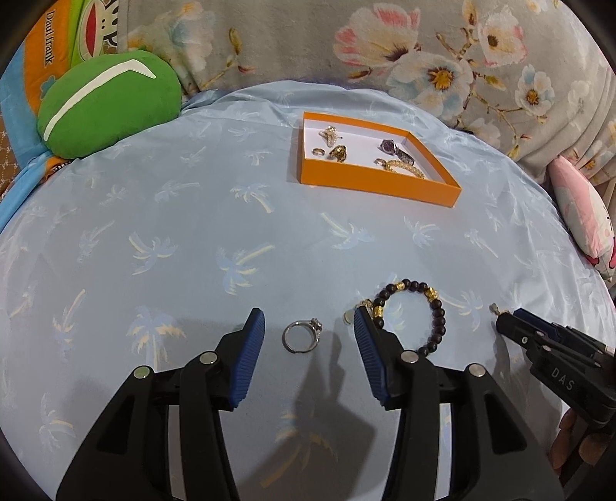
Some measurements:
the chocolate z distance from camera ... not in this picture
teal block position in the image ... no teal block in this image
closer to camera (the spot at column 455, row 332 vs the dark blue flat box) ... not found
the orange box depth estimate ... 25.3 centimetres
